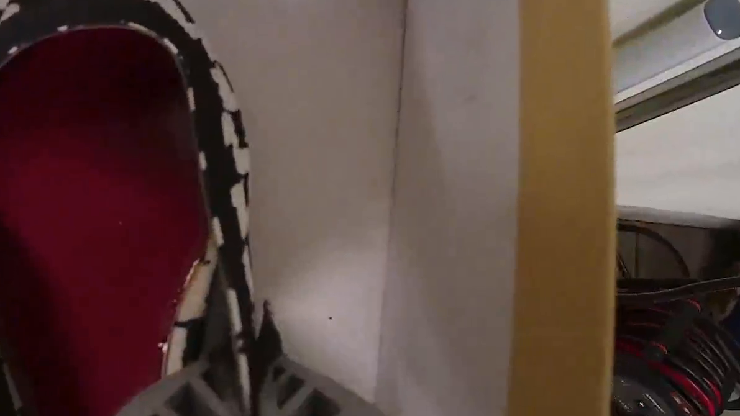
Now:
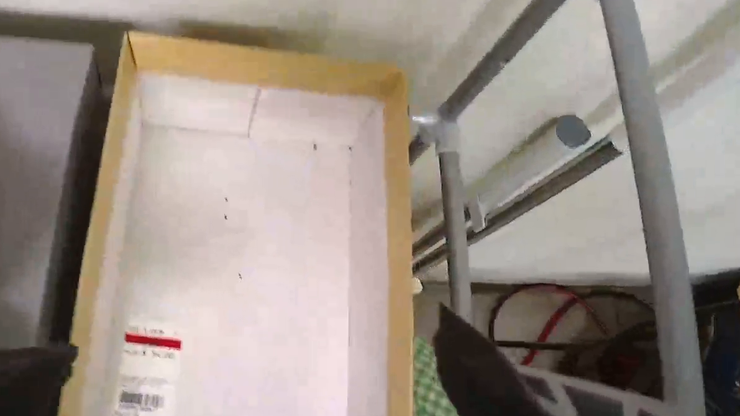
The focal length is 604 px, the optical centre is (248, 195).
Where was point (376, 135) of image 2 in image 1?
out of view
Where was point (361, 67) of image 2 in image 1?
out of view
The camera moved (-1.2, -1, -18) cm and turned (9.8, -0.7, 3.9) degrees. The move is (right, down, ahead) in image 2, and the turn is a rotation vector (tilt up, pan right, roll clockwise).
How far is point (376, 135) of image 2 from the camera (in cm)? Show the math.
Match in image 1: out of view, so can't triangulate
Estimated depth ≈ 33.7 cm
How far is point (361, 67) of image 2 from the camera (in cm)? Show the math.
Match in image 1: out of view, so can't triangulate
Estimated depth ≈ 30.6 cm
